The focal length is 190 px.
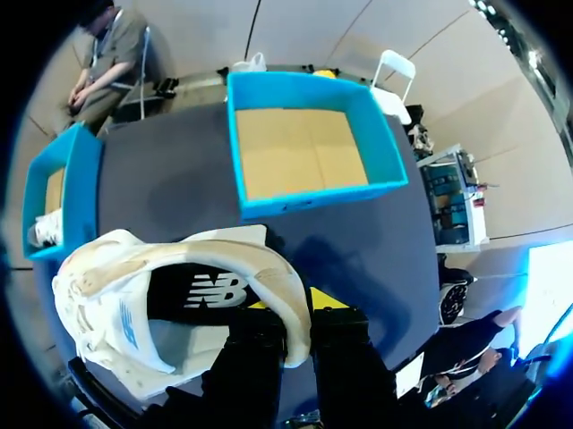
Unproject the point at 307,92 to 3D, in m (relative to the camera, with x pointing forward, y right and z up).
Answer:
(0.408, 0.022, 0.330)

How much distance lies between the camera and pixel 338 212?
47.6cm

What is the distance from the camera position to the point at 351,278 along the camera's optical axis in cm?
46.4

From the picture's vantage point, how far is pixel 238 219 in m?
0.395

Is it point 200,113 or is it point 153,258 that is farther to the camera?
point 200,113

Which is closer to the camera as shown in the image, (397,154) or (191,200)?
(191,200)

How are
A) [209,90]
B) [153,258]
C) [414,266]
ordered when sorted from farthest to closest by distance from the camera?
1. [209,90]
2. [414,266]
3. [153,258]

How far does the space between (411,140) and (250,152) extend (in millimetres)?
1781

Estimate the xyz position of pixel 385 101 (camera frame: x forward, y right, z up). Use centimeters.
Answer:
(117.0, 68.8, 94.4)

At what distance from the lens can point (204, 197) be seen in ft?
1.235

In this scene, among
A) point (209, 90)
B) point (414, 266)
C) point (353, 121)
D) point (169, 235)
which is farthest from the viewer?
point (209, 90)

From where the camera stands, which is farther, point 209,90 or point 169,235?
point 209,90

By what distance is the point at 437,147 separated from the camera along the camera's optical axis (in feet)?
5.904

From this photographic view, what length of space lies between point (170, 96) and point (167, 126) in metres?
1.254

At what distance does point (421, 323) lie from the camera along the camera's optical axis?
0.543 metres

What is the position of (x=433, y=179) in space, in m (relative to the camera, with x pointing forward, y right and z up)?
(1.263, 1.130, 0.342)

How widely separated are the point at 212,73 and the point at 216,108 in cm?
135.8

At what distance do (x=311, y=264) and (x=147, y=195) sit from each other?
425 mm

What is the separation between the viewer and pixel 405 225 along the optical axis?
55.4 cm

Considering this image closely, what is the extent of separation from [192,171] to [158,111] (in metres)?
1.338

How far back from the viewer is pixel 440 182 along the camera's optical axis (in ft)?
3.953

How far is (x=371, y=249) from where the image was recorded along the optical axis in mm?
495

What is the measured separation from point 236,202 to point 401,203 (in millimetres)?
506
